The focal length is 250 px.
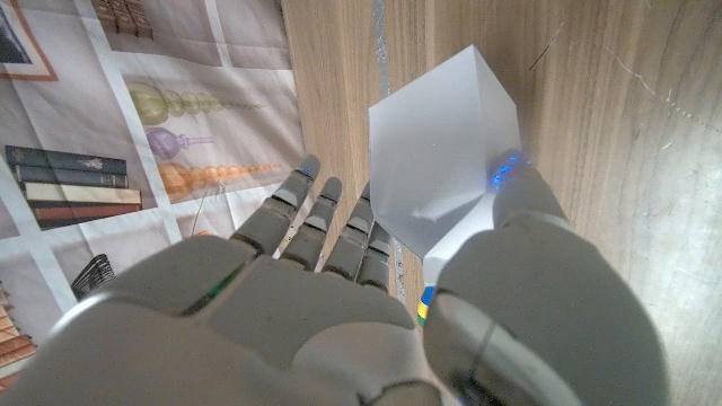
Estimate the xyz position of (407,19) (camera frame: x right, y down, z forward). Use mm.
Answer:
(53, -219, 312)

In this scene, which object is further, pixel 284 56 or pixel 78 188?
pixel 284 56

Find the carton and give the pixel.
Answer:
(445, 158)

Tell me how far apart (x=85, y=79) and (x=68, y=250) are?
216 millimetres

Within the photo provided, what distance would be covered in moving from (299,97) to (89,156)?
0.339 metres

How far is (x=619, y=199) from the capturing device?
0.218 meters

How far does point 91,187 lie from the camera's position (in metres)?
0.354

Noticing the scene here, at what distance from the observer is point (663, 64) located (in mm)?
182

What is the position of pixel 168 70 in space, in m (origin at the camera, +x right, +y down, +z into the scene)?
(-0.299, -0.199, 0.384)

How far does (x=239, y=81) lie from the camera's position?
18.36 inches

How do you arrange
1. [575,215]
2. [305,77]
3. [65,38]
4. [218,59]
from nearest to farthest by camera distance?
[575,215], [65,38], [218,59], [305,77]

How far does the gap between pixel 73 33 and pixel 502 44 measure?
1.690 feet

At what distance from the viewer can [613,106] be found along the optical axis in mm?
206

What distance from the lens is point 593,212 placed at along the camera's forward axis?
233mm

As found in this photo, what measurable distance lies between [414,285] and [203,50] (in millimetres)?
513

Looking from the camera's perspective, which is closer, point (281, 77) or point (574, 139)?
point (574, 139)

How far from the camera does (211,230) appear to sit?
46.0cm

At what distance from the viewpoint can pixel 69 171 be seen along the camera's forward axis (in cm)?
33.8
